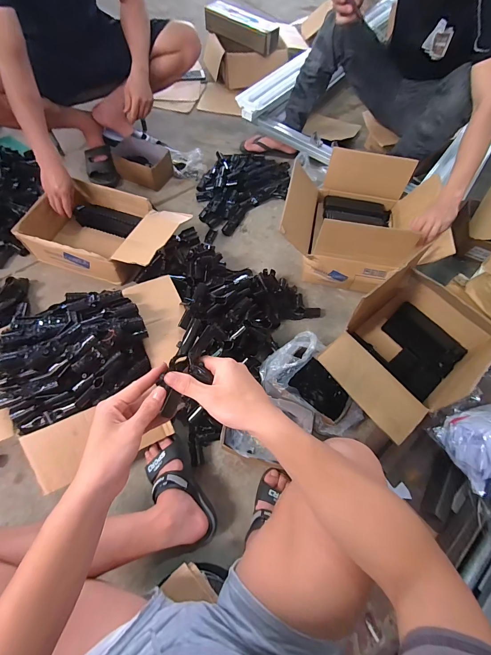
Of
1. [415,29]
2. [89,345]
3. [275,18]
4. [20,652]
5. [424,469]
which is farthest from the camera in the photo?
[275,18]

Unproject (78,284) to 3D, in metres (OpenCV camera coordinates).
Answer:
(-0.545, -0.142, 1.013)

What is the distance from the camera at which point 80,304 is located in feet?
2.524

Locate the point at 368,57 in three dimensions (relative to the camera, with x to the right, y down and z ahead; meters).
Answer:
(0.408, -0.900, 1.031)

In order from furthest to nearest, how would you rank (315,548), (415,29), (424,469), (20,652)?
(415,29) → (424,469) → (315,548) → (20,652)

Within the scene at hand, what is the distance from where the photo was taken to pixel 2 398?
0.658 m

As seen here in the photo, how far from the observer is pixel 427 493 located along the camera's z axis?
29.88 inches

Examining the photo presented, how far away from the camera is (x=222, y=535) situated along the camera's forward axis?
2.384 feet

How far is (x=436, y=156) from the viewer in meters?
1.087

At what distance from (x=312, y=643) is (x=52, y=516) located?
363 millimetres

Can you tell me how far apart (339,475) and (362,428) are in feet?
1.861

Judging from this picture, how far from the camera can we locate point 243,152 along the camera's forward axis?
4.319ft

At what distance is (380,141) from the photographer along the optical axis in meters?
1.245

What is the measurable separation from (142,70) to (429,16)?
886 millimetres

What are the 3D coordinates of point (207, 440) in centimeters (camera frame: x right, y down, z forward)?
(-9.8, 29.3, 80.0)

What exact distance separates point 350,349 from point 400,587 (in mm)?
511

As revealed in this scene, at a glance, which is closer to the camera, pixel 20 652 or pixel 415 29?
pixel 20 652

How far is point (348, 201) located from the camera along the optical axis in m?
1.080

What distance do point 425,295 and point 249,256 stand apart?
1.935 ft

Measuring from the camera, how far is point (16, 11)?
0.840 m

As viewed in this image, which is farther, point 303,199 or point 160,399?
point 303,199

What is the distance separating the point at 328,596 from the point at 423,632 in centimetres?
15.3

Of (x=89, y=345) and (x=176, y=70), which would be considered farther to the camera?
(x=176, y=70)
